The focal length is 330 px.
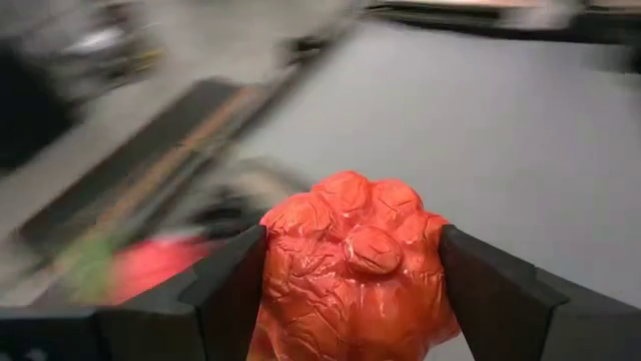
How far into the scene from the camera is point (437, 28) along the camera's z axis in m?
0.56

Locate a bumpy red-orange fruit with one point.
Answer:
(353, 263)

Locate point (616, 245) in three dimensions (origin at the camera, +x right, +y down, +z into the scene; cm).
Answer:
(26.3, 5.5, 28.8)

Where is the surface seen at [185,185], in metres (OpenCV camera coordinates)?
(-0.180, 0.002, 0.425)

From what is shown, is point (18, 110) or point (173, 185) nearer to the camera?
point (173, 185)

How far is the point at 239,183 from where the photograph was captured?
412 mm

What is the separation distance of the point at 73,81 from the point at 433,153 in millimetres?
2761

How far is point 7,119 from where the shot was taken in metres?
1.91

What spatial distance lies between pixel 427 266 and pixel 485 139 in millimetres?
350

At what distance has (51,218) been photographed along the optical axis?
0.44m

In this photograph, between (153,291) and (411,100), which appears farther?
(411,100)

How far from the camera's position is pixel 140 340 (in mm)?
43

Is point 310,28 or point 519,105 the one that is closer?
point 519,105

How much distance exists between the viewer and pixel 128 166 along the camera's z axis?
0.49 meters

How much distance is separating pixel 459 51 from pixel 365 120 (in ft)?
0.69

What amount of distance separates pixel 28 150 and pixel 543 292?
108.64 inches

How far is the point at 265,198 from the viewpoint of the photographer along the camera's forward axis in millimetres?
389

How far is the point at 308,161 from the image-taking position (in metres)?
0.42
